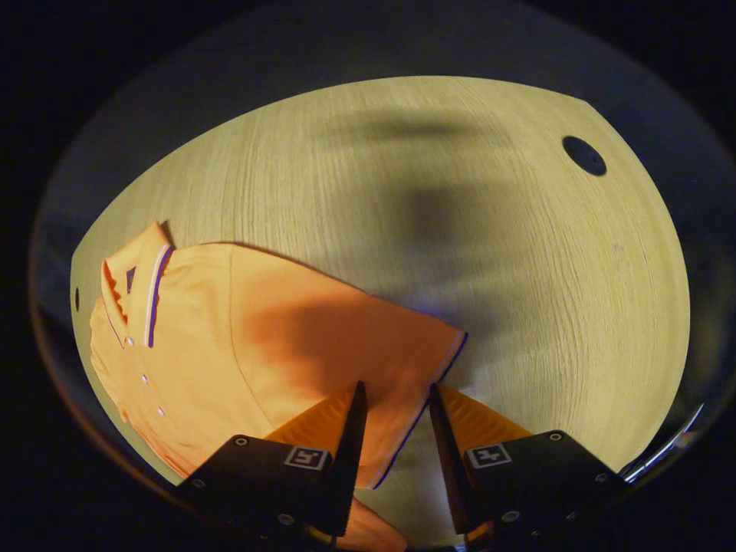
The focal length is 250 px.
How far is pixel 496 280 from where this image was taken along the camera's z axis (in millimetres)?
128

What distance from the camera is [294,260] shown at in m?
0.143

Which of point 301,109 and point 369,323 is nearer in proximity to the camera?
point 369,323

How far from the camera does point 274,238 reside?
14.6 cm

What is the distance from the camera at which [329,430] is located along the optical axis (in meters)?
0.083

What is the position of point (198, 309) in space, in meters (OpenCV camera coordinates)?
(-0.119, 0.025, 0.141)

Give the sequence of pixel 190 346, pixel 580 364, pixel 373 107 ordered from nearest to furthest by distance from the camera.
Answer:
pixel 580 364
pixel 190 346
pixel 373 107

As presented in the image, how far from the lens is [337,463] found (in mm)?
62

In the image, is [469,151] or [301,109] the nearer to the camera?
[469,151]

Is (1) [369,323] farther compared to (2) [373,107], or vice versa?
(2) [373,107]

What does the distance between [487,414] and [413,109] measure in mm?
240

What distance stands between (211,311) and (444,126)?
22.7 centimetres

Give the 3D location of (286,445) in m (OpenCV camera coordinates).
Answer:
(-0.032, 0.068, 0.065)

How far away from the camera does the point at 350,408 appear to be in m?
0.103

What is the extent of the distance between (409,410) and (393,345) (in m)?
0.047

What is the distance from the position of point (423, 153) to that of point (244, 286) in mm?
154

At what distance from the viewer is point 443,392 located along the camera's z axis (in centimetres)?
11.2

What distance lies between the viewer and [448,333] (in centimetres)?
12.7

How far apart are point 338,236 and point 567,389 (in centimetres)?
19.1

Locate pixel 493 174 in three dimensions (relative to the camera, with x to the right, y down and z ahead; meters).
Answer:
(0.084, -0.080, 0.139)

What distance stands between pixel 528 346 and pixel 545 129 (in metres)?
0.216

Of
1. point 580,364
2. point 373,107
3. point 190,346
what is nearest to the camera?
point 580,364

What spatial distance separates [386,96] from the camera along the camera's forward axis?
163 mm
